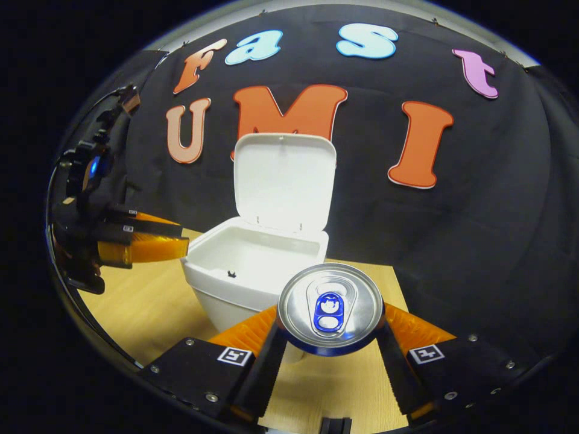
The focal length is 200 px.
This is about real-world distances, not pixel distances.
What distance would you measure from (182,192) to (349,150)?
0.744m

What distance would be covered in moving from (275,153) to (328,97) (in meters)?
0.288

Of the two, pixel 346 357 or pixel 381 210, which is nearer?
pixel 346 357

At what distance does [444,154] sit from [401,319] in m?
0.542

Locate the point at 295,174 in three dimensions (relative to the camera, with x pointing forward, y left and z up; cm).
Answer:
(32.8, -0.8, 8.3)

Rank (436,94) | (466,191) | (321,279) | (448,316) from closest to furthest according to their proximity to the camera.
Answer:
(321,279) → (436,94) → (466,191) → (448,316)

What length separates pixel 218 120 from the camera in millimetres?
565

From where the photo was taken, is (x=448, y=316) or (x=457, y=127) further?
(x=448, y=316)

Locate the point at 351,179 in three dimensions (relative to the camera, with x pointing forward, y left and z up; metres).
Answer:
(0.537, -0.179, 0.125)

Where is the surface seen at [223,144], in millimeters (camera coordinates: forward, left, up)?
(608, 242, 284)

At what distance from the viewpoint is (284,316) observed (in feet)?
0.336

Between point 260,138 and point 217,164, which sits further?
point 217,164

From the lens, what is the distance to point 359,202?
0.566 meters

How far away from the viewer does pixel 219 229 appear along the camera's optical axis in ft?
1.073

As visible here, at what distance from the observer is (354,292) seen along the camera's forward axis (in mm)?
106

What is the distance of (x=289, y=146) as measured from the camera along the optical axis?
30.8 cm

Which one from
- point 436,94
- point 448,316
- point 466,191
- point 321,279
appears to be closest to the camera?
point 321,279

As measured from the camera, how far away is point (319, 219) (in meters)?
0.346

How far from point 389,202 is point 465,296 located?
51.2cm

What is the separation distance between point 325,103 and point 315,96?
0.039 metres

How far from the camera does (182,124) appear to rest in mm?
616

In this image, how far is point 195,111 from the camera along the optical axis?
22.38 inches

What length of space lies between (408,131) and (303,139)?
33.2 centimetres
